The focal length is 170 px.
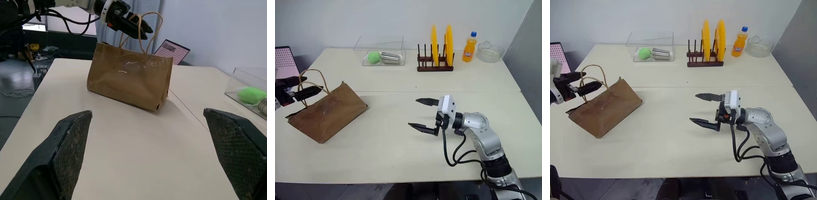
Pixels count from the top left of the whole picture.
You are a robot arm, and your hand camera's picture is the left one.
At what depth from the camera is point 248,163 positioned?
64mm

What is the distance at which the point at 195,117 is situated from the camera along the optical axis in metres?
0.405

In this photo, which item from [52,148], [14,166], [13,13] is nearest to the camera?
[52,148]

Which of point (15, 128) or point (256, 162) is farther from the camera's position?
point (15, 128)

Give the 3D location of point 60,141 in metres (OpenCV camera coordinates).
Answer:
(-0.027, 0.016, 0.064)

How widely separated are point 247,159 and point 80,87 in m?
0.433

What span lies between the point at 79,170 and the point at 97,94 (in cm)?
35.9

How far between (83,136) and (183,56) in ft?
3.586

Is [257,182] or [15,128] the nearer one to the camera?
[257,182]

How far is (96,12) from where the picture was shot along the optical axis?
40.4 centimetres

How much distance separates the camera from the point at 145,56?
39.5 cm

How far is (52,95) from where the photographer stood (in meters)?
0.395

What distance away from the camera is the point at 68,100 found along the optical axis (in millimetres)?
388

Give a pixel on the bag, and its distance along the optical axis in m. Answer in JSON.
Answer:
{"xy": [130, 79], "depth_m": 0.398}

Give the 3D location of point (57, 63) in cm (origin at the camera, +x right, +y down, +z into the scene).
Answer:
(-27.1, -13.2, 59.7)

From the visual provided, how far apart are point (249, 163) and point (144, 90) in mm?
326

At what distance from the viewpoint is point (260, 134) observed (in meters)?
0.066

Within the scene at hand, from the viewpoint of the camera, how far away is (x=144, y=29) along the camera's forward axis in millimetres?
392
